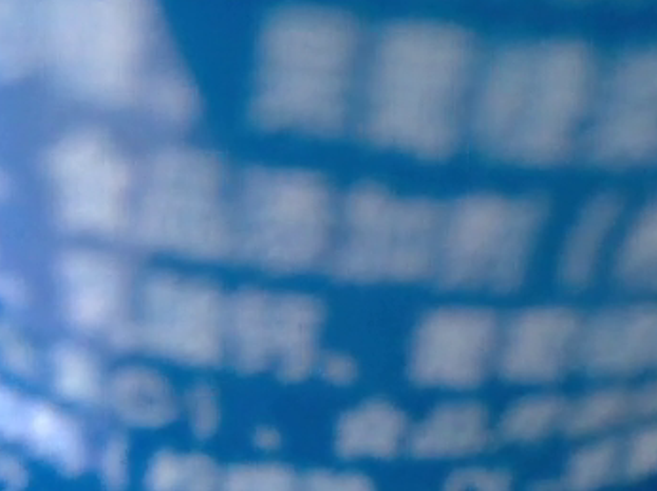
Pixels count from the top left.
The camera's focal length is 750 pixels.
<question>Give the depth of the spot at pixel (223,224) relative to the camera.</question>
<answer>Roughly 0.040 m from the viewpoint.</answer>
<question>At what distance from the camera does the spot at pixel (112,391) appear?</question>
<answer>Maybe 0.046 m.</answer>
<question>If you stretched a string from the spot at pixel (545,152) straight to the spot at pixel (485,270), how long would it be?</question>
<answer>Close to 0.007 m.</answer>
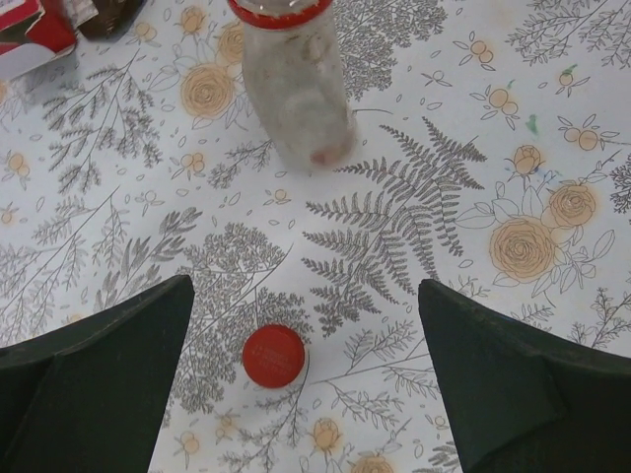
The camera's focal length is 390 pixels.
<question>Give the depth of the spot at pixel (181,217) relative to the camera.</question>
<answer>Roughly 0.272 m from the viewpoint.</answer>
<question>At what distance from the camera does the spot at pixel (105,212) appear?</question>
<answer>Maybe 0.279 m.</answer>
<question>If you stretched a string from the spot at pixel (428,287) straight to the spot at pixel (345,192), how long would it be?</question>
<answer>Close to 0.135 m.</answer>
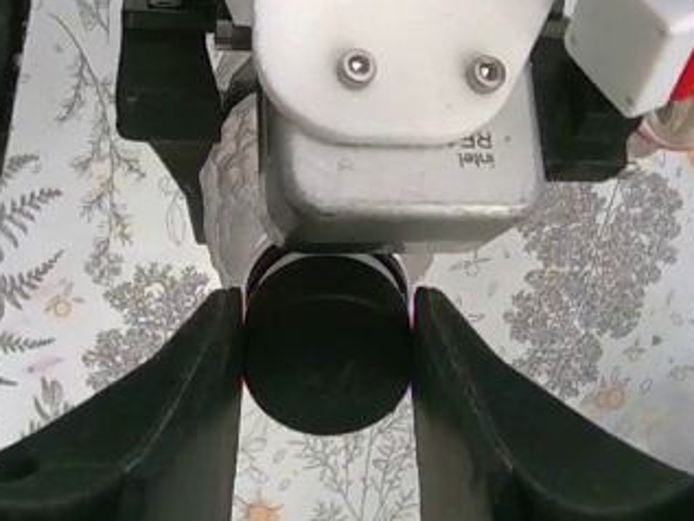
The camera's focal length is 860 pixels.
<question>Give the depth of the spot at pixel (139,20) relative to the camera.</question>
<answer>Roughly 0.214 m from the viewpoint.</answer>
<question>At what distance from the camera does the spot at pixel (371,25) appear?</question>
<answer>Maybe 0.125 m.</answer>
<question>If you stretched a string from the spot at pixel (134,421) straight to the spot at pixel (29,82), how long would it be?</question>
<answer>Close to 0.348 m.</answer>
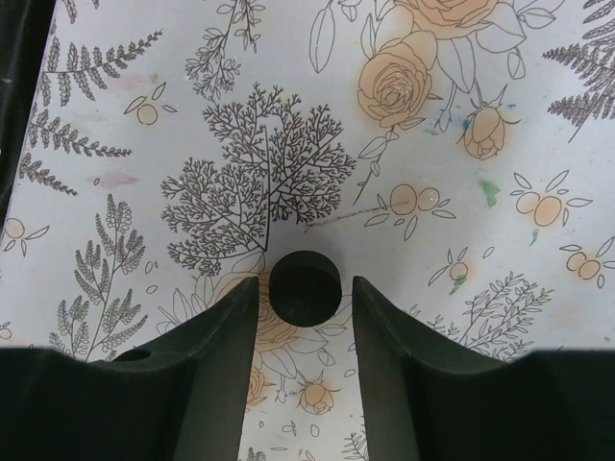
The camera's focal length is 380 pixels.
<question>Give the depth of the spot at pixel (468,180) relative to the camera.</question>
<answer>Roughly 0.149 m from the viewpoint.</answer>
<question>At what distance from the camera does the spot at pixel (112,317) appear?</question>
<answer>Maybe 0.165 m.</answer>
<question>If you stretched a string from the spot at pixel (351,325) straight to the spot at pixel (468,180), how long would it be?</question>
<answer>Close to 0.079 m.</answer>
